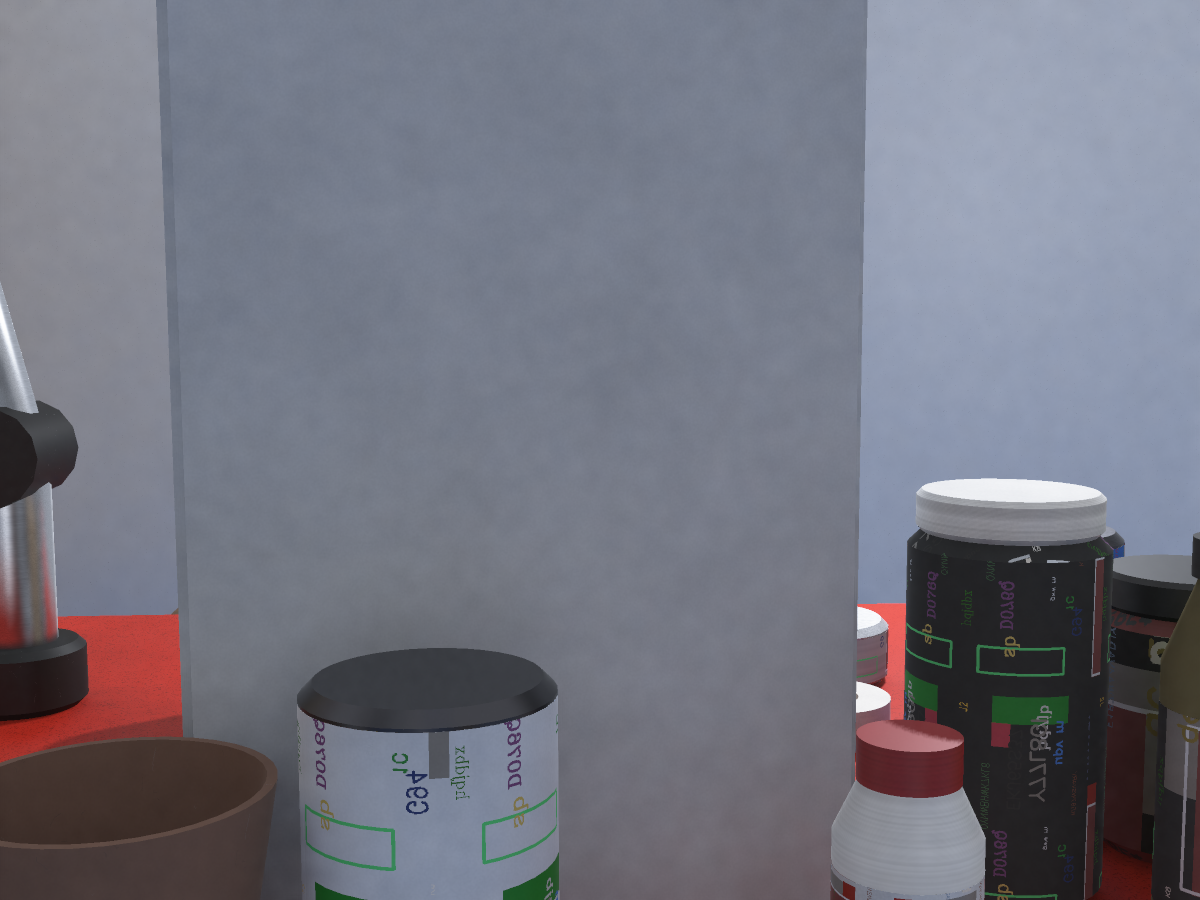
- Depth of the jar @ (1017,669) from the viewer, in m?
- It's 0.486 m away.
- Who's closer to the camera, the bottle @ (907,819) or point (674,632)?
- The bottle @ (907,819).
- Checking: how far is the jar @ (1017,669) from point (487,566), in m?
- I get 0.184 m.
